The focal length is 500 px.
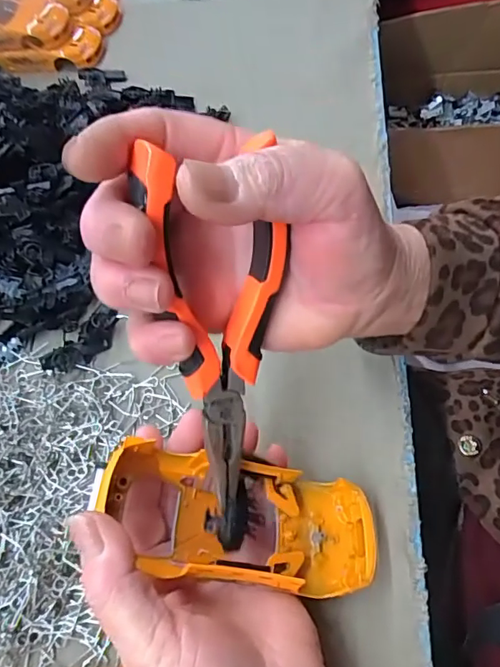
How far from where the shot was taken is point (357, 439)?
0.29 metres

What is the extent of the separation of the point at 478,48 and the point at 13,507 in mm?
1044

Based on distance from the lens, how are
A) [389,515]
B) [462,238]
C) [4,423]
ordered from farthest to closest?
[4,423] → [389,515] → [462,238]

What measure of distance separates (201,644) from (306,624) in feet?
0.19

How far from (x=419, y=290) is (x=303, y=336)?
0.06 metres

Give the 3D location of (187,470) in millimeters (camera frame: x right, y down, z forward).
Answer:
(-31, 67, 247)

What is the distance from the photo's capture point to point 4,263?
1.132ft

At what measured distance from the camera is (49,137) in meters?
0.39

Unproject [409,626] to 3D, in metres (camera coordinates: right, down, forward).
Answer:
(0.076, 0.139, 0.239)

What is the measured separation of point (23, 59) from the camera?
473 mm

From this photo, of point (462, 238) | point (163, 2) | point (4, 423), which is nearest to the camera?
point (462, 238)

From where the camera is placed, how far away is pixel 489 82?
0.98 m

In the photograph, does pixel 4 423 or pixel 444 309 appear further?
pixel 4 423

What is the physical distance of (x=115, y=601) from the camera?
0.18 meters

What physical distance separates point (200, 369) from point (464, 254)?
12.9cm

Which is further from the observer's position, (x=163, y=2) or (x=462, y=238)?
(x=163, y=2)

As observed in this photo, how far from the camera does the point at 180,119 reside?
17.8cm

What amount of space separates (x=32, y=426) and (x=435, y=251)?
0.789 feet

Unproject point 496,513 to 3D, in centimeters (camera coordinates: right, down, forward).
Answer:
(15.7, 11.4, 32.0)

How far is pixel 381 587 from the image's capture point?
0.25 m

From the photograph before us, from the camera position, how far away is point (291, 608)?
222 mm

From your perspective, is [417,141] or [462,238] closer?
[462,238]

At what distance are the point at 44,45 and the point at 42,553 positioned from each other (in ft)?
1.42
